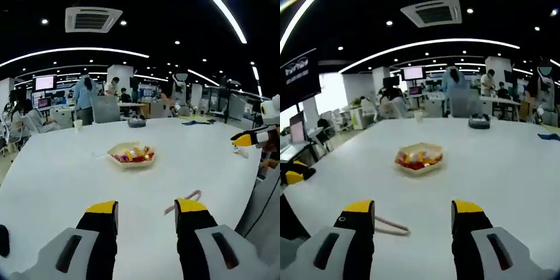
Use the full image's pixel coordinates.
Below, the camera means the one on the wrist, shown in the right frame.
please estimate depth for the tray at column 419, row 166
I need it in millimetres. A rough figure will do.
about 453 millimeters

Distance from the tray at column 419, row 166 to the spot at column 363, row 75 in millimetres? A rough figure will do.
about 6843 millimeters

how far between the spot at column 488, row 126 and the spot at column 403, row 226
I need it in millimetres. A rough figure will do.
about 815 millimeters

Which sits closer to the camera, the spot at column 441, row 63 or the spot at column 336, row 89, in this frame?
the spot at column 336, row 89

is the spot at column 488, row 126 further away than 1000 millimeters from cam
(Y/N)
N

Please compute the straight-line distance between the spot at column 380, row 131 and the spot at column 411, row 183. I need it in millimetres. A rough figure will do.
about 685 millimeters

